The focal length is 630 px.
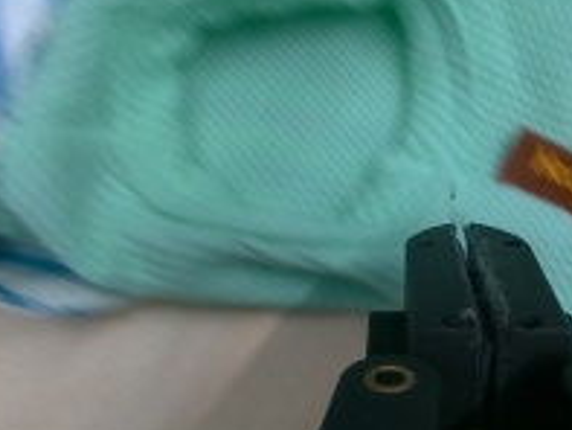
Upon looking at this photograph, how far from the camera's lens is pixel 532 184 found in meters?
0.113

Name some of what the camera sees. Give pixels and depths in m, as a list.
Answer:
- green hem (373,108): 0.128 m

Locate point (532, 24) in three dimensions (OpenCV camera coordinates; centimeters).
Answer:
(4.9, -3.8, 12.0)

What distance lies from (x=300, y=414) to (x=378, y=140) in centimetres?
5.3

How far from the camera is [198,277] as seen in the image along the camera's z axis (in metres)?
0.127

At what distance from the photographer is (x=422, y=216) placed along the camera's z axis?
0.109 metres

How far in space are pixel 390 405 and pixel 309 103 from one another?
8.6 centimetres

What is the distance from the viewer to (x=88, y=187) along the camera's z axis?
0.134 meters

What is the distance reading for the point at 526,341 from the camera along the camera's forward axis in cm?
7.2

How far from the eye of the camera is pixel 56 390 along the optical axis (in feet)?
0.406

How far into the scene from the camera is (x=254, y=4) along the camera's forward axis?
14.3 cm

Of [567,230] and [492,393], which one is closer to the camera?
[492,393]

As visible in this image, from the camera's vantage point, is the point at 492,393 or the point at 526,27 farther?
the point at 526,27

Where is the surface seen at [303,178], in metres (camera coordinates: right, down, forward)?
(0.004, -0.007, 0.132)

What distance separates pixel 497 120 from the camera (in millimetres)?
117

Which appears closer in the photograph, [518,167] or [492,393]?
[492,393]
